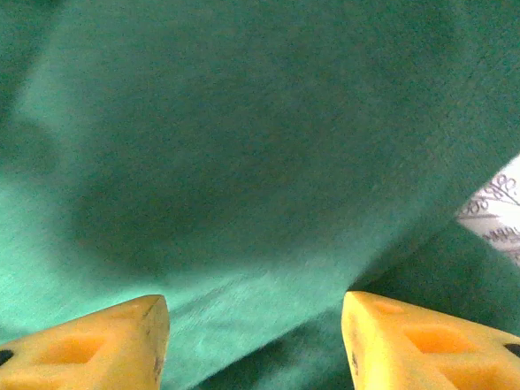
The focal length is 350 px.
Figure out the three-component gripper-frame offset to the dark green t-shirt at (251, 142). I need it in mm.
left: 1 mm, then up: 42 mm, then forward: 15 mm
